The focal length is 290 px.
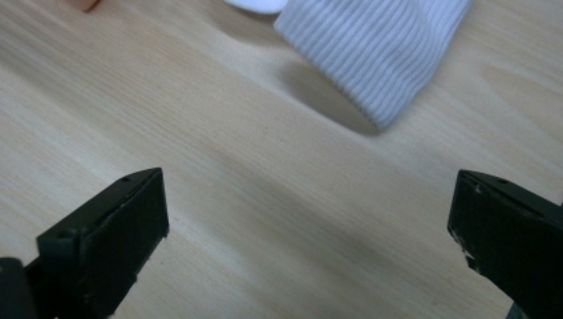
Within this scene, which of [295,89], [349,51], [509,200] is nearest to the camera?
[509,200]

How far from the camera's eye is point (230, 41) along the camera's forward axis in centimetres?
14.9

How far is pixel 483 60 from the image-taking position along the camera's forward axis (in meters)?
0.141

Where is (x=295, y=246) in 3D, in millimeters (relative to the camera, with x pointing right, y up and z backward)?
(7, -40, -132)

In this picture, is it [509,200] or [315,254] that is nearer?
[509,200]

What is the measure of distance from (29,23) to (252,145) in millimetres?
142

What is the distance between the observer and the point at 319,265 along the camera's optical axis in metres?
0.130

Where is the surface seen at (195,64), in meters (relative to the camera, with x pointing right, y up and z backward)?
(-0.044, 0.049, -0.148)

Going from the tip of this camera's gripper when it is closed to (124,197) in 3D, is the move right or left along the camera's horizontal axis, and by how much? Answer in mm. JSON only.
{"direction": "left", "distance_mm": 46}

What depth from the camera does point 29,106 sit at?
0.149m

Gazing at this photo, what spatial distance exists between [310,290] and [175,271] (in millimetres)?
62

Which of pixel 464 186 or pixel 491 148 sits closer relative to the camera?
pixel 464 186

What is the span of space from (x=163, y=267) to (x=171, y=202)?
30 millimetres

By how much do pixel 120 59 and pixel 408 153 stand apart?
15.4 centimetres

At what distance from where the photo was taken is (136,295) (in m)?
0.132

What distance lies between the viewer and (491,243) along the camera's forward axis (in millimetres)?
71

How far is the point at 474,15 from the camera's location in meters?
0.144

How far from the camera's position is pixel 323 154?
13.8 cm

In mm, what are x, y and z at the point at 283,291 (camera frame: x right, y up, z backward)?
(1, -59, -129)

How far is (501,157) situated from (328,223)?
8.6 centimetres

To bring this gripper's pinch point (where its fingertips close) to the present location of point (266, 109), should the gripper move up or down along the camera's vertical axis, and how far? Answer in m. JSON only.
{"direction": "up", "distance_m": 0.031}

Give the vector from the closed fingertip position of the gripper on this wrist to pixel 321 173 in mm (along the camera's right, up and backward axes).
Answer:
(10, 0, -24)

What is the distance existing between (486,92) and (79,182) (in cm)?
20.4

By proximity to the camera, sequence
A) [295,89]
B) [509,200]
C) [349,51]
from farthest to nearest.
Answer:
1. [295,89]
2. [349,51]
3. [509,200]

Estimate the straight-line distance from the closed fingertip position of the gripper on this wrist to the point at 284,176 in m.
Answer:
0.026

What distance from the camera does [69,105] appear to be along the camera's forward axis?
14.8 centimetres
